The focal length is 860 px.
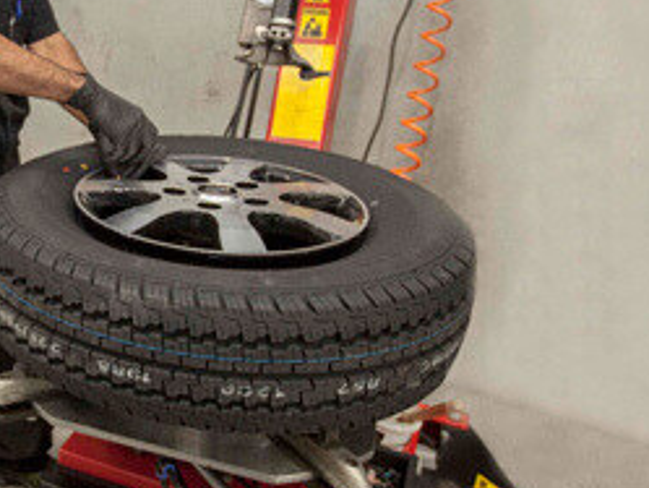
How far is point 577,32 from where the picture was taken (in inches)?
83.5

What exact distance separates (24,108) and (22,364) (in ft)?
2.26

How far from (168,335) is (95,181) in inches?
15.1

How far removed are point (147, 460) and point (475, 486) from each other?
0.56 meters

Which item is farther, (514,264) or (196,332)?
(514,264)

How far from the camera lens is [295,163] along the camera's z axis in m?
1.32

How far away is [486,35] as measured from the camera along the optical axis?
2.15 metres

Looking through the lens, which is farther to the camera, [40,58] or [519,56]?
[519,56]

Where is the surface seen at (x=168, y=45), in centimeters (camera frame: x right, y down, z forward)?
(-42, -53, 227)

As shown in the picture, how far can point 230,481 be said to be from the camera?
1.16m

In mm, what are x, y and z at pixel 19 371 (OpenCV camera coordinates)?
(-410, 176, 1113)

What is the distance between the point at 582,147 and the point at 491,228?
28 cm

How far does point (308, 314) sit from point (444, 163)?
1453 mm

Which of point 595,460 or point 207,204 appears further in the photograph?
point 595,460

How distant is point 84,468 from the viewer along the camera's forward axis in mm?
1196

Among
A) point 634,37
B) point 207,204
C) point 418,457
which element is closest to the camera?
point 207,204

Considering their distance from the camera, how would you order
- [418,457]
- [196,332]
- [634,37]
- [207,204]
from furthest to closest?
[634,37] → [418,457] → [207,204] → [196,332]

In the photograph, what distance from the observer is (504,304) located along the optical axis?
239 centimetres

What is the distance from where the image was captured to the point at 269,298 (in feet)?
2.90

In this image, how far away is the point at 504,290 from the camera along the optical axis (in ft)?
7.80

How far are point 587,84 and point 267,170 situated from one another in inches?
43.7

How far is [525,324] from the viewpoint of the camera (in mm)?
2400

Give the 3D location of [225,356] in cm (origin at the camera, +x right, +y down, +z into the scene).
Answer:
(-10, 11, 88)
